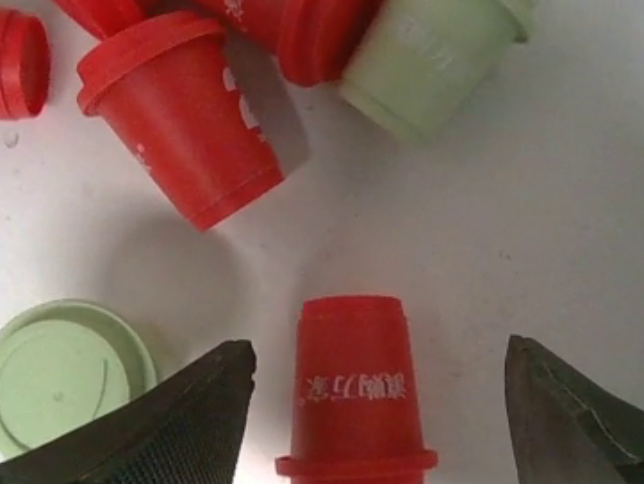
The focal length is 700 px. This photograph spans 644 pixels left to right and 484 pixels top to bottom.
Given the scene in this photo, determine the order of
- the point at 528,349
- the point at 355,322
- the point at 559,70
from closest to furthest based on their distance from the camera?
the point at 528,349 < the point at 355,322 < the point at 559,70

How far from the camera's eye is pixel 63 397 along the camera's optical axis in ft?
0.45

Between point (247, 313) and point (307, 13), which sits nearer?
point (307, 13)

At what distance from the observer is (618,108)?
170 mm

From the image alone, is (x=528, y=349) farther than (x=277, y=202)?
No

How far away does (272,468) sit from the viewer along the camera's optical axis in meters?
0.17

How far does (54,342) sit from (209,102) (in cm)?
5.8

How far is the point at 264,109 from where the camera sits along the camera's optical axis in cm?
17.8

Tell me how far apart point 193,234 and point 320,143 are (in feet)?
0.13

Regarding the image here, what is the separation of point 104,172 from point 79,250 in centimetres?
2.1

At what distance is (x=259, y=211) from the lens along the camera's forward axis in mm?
177

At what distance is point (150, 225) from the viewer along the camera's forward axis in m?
0.18

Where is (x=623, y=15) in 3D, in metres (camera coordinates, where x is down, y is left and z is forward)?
(-0.057, -0.075, 0.171)

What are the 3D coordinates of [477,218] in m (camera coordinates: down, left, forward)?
(-0.006, -0.039, 0.172)

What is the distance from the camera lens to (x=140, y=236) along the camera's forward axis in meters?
0.18

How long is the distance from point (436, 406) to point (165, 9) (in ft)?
0.38

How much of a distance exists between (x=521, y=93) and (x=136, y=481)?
0.435 feet

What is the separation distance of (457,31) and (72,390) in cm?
10.6

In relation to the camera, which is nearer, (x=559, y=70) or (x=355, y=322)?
(x=355, y=322)

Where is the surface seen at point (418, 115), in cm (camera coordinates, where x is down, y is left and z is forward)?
(-2.7, -2.1, 15.3)

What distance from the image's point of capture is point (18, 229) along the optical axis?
18.2 centimetres

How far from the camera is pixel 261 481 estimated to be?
0.17 metres

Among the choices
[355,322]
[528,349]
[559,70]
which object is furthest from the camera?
[559,70]
